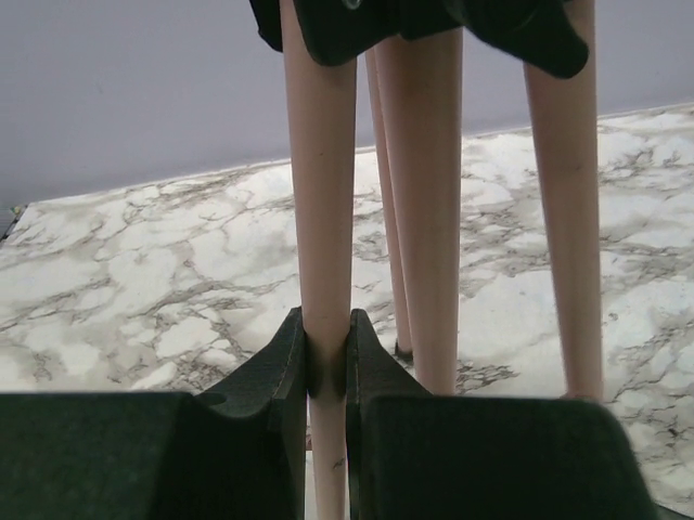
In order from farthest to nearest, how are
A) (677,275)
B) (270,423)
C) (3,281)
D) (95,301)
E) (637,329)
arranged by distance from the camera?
(3,281) → (95,301) → (677,275) → (637,329) → (270,423)

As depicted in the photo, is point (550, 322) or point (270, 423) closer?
point (270, 423)

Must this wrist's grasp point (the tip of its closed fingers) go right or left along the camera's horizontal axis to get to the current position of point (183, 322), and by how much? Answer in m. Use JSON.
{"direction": "left", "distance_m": 0.154}

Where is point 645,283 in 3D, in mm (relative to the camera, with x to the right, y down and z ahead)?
(264, 16, 376)

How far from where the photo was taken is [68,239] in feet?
1.677

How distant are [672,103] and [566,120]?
61.2 centimetres

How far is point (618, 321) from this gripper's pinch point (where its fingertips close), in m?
0.313

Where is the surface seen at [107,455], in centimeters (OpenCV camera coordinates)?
(-1.7, 1.4, 3.0)

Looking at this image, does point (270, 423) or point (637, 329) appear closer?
point (270, 423)

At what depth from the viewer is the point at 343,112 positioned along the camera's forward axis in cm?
8.5

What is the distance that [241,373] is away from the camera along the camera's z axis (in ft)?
0.294

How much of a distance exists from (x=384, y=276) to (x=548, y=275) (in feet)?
0.501

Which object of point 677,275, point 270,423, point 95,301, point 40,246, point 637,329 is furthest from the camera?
point 40,246

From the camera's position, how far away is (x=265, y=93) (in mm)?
512

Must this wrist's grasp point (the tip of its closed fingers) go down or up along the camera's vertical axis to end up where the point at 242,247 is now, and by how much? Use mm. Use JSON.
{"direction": "up", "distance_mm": 38}

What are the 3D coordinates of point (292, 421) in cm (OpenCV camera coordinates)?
(-1.2, 3.2, 8.7)

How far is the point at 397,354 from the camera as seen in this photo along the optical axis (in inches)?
14.15

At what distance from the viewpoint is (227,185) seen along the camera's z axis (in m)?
0.543

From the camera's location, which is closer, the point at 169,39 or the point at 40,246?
the point at 169,39

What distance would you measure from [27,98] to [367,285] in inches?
17.90

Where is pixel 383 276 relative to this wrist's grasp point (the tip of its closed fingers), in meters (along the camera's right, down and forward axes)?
(0.039, -0.008, 0.267)

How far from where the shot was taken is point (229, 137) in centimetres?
55.2

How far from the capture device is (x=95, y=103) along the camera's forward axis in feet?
1.650

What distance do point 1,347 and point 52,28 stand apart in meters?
0.332

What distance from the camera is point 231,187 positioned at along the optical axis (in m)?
0.541

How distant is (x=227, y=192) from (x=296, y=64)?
0.481 metres

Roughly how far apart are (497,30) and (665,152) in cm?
54.7
